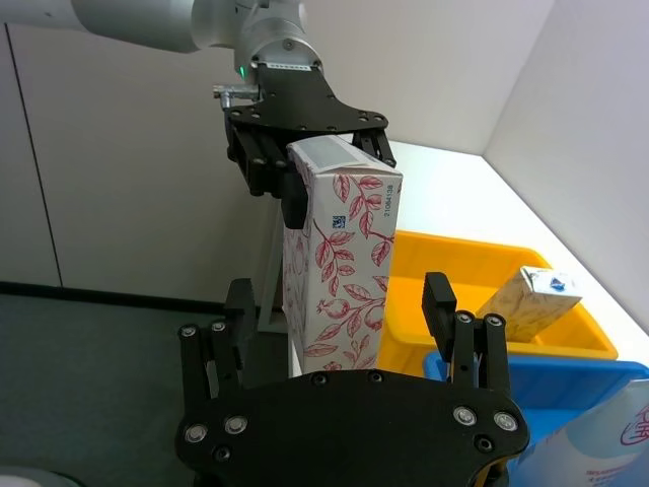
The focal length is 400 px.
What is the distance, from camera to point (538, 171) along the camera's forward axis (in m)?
0.758

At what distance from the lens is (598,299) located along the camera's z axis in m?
0.558

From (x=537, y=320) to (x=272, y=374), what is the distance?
2.869 feet

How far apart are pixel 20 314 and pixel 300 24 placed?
1.259 metres

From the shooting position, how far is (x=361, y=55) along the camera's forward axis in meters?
0.822

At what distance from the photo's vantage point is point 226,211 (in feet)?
3.390

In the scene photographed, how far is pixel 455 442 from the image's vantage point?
10.5 centimetres

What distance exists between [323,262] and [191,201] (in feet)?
3.039

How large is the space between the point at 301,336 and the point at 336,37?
772mm

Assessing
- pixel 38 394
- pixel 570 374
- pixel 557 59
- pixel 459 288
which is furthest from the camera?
pixel 38 394

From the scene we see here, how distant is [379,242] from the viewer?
0.159m

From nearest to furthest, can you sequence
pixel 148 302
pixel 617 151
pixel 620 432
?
pixel 620 432 < pixel 617 151 < pixel 148 302

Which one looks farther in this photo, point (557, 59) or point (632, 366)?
point (557, 59)

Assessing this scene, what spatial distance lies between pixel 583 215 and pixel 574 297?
338 millimetres

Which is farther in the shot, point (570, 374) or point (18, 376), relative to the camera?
point (18, 376)

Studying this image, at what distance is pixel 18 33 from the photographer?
0.762 meters

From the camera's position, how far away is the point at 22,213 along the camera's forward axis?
100.9 centimetres

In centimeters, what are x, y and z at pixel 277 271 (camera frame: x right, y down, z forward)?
(-13.7, 8.3, 112.0)

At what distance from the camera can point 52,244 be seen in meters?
1.073

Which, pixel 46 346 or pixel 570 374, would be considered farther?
pixel 46 346

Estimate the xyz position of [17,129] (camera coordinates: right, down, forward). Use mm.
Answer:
(-686, -250, 876)

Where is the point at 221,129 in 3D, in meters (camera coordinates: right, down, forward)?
(-0.237, -0.254, 0.899)

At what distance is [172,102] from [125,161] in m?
0.197
